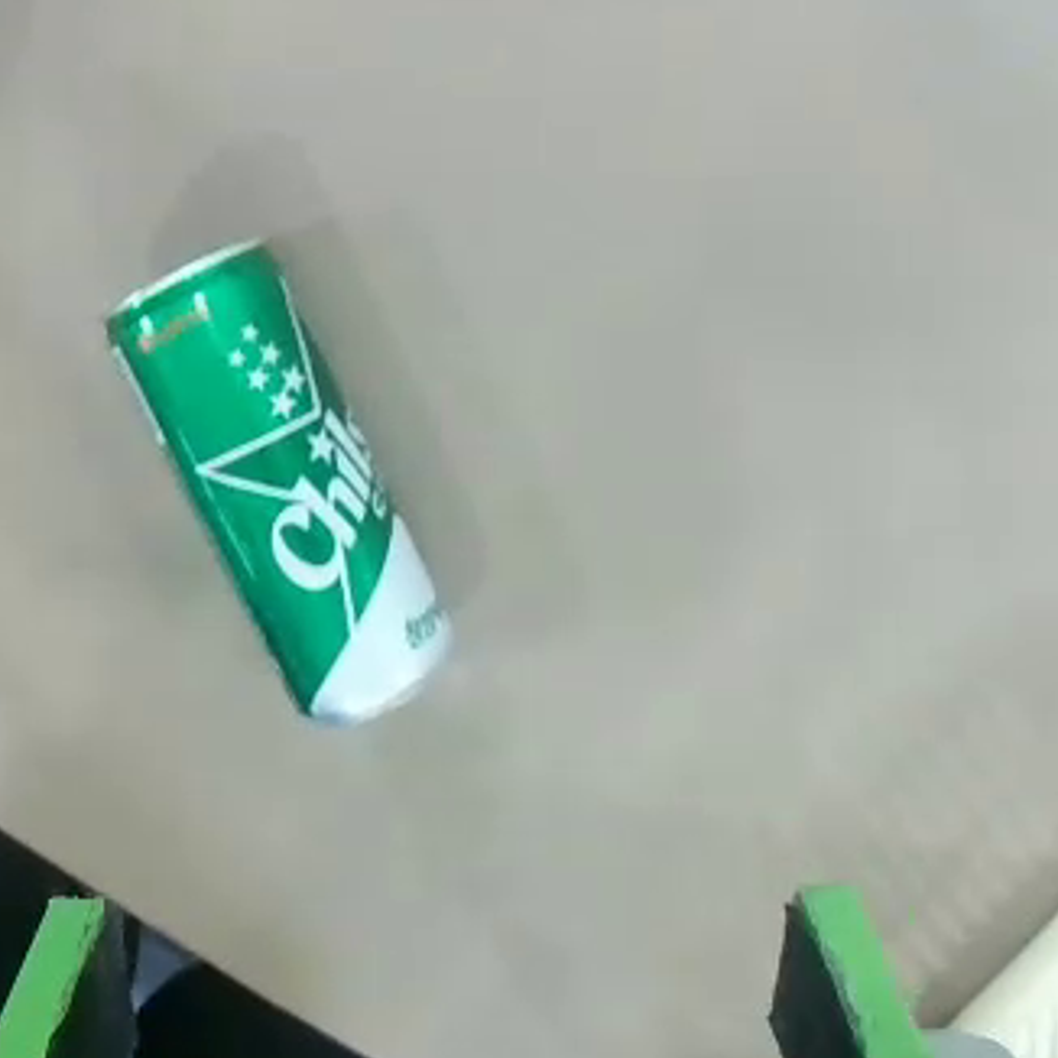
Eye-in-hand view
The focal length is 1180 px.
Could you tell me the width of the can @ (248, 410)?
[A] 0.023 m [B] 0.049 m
B
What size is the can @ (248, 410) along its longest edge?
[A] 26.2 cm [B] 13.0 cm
B
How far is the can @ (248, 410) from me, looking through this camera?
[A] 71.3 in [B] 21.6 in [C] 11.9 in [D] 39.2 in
C
